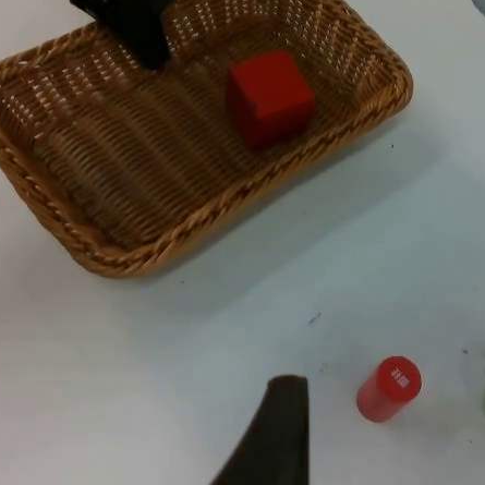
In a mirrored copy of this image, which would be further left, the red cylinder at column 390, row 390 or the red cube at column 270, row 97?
the red cylinder
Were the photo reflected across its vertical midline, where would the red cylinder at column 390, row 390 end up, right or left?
left
